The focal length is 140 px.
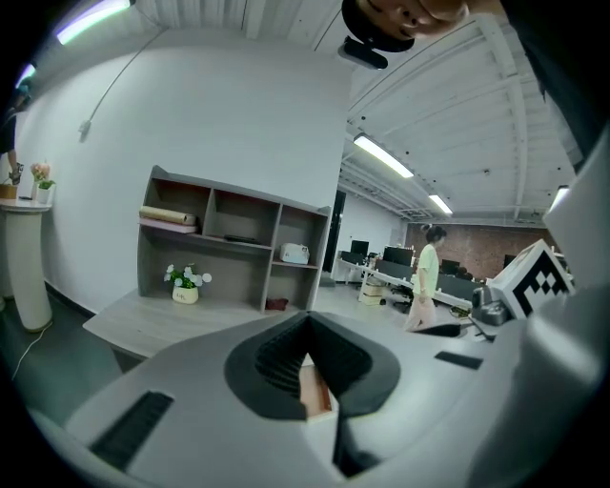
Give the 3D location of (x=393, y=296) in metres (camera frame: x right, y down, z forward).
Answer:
(2.453, 1.506, 3.543)

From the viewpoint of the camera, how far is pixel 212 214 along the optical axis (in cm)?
56.6

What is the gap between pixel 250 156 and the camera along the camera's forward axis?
64.3 centimetres

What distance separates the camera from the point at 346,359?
6.7 centimetres

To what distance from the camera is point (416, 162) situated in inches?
83.01

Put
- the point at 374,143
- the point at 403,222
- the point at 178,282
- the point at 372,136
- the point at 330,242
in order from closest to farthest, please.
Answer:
the point at 178,282, the point at 374,143, the point at 372,136, the point at 330,242, the point at 403,222

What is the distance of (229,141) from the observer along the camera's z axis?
1.932 feet

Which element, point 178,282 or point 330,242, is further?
point 330,242

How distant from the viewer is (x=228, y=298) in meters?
0.676

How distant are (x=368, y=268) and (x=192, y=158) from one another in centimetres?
323.9

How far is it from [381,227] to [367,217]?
73.3 cm

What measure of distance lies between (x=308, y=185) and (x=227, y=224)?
0.484m

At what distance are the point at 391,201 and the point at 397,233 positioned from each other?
148.4 cm

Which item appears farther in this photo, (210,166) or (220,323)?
(210,166)

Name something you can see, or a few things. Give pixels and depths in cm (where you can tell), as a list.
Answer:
- person (426, 279)
- small flower pot (186, 287): 52.0 cm

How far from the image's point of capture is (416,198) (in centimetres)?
352.5

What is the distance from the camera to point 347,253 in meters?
3.687

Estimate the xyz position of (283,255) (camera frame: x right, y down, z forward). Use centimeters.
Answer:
(-10.8, 6.0, 68.5)
